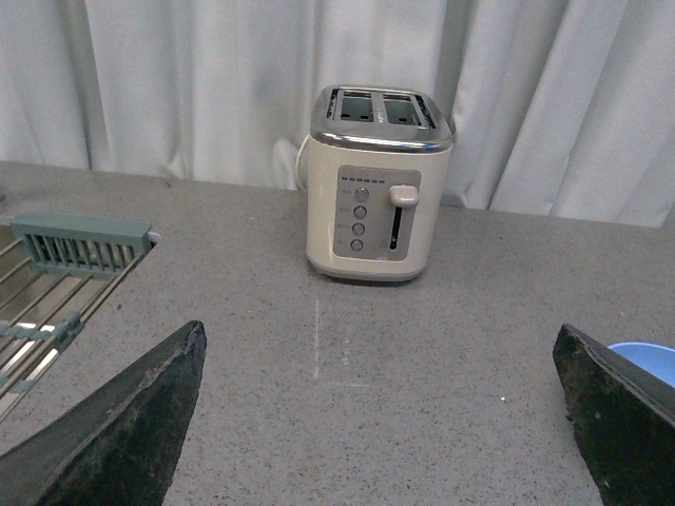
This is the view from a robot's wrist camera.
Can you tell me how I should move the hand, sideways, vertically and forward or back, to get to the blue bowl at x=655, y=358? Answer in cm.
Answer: Head 27.1 cm to the right, 19.3 cm down and 19.5 cm forward.
